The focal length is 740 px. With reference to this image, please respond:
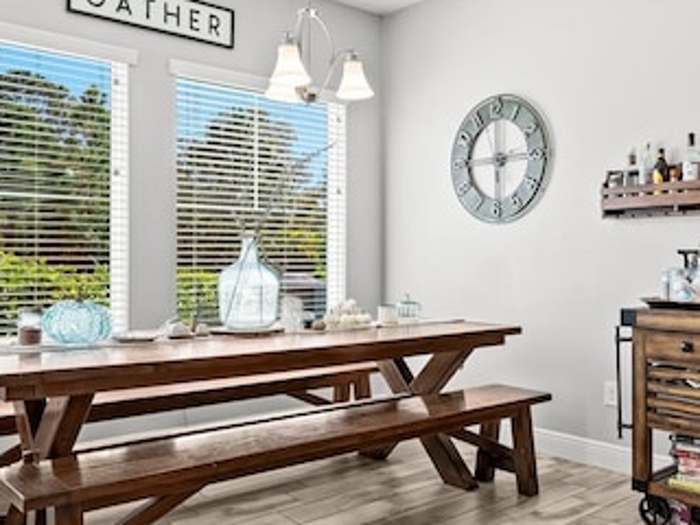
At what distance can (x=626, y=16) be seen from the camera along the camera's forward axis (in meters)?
3.64

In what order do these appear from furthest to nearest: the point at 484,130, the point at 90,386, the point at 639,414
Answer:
the point at 484,130 > the point at 639,414 > the point at 90,386

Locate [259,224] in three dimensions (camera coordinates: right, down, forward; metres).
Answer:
(-0.54, -0.23, 4.61)

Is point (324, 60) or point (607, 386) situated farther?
point (324, 60)

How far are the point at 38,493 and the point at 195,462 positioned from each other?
467 mm

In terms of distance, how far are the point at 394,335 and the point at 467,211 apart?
175 centimetres

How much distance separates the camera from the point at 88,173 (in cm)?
400

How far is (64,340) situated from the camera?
8.54 feet

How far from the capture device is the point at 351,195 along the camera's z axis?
16.6 ft

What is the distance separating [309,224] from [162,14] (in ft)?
5.00

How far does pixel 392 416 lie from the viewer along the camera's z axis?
3.04 m

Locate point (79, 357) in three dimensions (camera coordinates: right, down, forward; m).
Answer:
(-0.83, 0.29, 2.40)

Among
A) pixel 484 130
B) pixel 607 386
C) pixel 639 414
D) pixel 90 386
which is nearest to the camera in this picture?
pixel 90 386

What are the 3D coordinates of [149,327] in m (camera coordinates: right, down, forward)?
(-1.07, 0.35, 4.16)

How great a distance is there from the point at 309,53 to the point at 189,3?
2.83 ft

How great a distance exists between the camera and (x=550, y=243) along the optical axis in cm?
403

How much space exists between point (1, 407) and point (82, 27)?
6.37 feet

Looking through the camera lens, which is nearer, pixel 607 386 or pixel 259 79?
pixel 607 386

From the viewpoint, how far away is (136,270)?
4108mm

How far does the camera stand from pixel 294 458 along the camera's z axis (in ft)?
8.56

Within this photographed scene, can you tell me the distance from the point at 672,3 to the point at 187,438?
9.63 ft

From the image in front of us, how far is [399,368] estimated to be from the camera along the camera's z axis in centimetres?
359

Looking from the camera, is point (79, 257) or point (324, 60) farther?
point (324, 60)
